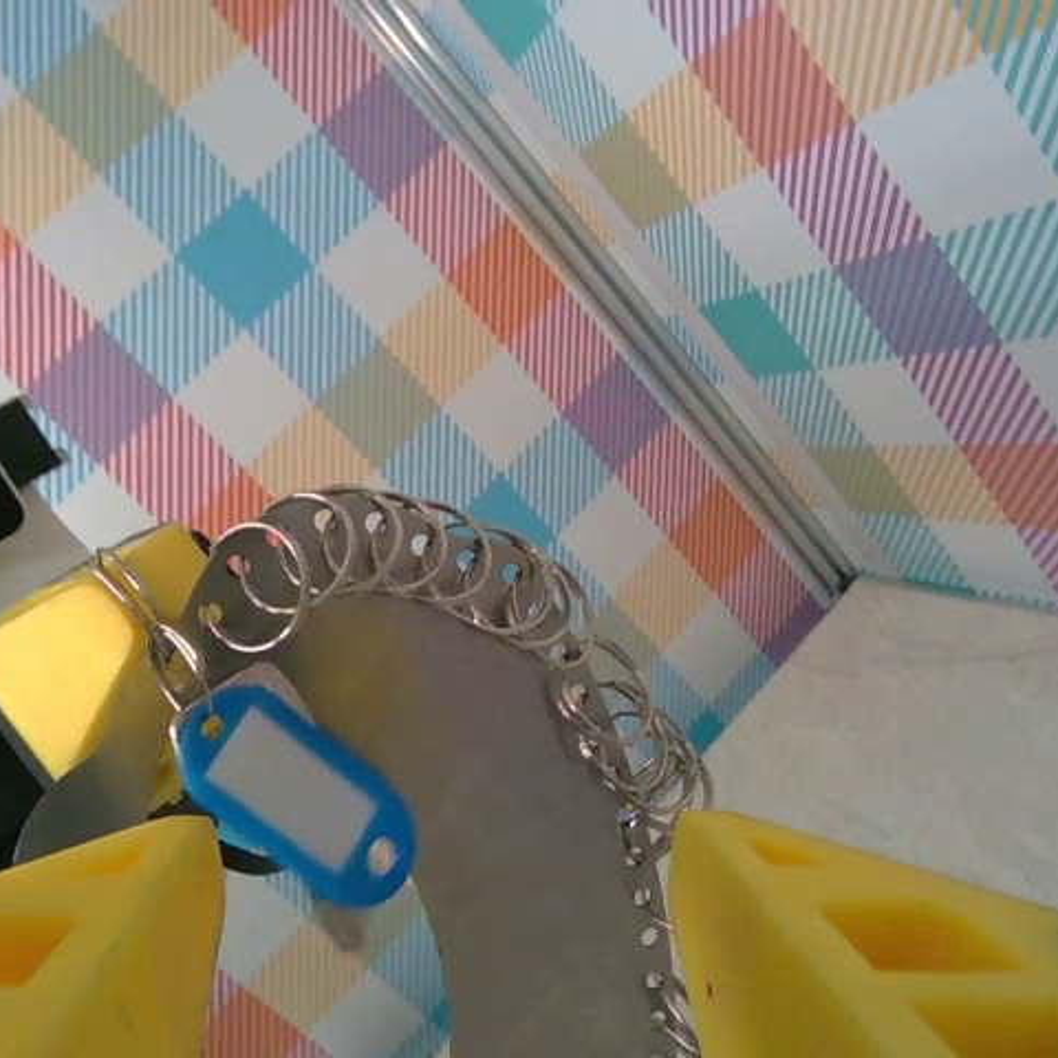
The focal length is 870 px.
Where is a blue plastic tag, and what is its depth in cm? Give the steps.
Position in the image: (278, 781)
Endpoints: (186, 712), (406, 878)
Apparent span = √((406 - 186)² + (878 - 712)²) = 276 px
Actual span ≈ 5.1 cm
Distance = focal length × actual span / apparent span = 870 × 5.1 / 276 = 16.1 cm
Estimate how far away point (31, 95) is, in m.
0.715
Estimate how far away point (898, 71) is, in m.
0.470
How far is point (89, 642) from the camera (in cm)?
15.4
